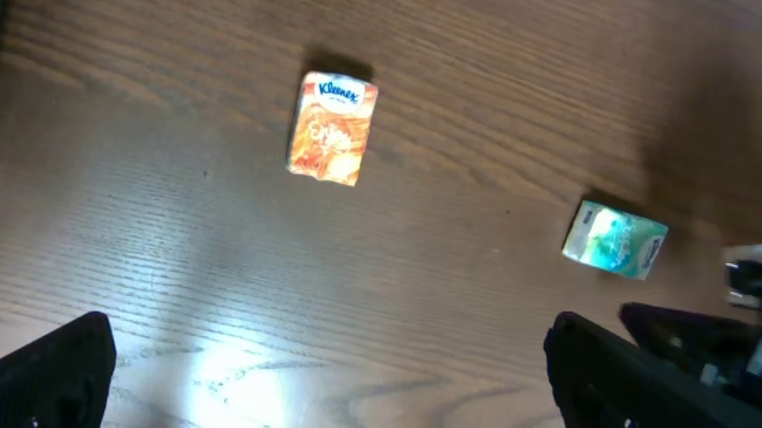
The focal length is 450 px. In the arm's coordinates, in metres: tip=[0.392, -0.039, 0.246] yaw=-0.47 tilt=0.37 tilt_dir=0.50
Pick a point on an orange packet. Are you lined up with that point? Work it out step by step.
Orange packet: at (337, 98)
Where the gripper would land: (255, 175)
Error right in the picture ≈ 0.056 m
Error up in the picture ≈ 0.058 m
Picture right, in the arm's axes = (cos(yaw), sin(yaw)) = (cos(-0.47), sin(-0.47)) = (0.892, -0.453)
Picture up, in the arm's axes = (-sin(yaw), cos(yaw)) = (0.453, 0.892)
Move = error right · picture right + error up · picture up = 0.056 · (0.892, -0.453) + 0.058 · (0.453, 0.892) = (0.076, 0.026) m
Goal = tip + move = (0.392, -0.039) + (0.076, 0.026) = (0.468, -0.013) m
Distance to move = √(0.076² + 0.026²) = 0.080 m
Lined up (within 0.02 m)? 0.080 ≥ 0.02, so no
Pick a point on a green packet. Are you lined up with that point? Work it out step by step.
Green packet: at (614, 238)
Where the gripper would land: (255, 175)
Error right in the picture ≈ 0.304 m
Error up in the picture ≈ -0.055 m
Picture right, in the arm's axes = (cos(yaw), sin(yaw)) = (cos(-0.47), sin(-0.47)) = (0.892, -0.453)
Picture up, in the arm's axes = (-sin(yaw), cos(yaw)) = (0.453, 0.892)
Move = error right · picture right + error up · picture up = 0.304 · (0.892, -0.453) + (-0.055) · (0.453, 0.892) = (0.246, -0.187) m
Goal = tip + move = (0.392, -0.039) + (0.246, -0.187) = (0.638, -0.226) m
Distance to move = √(0.246² + (-0.187)²) = 0.309 m
Lined up (within 0.02 m)? 0.309 ≥ 0.02, so no
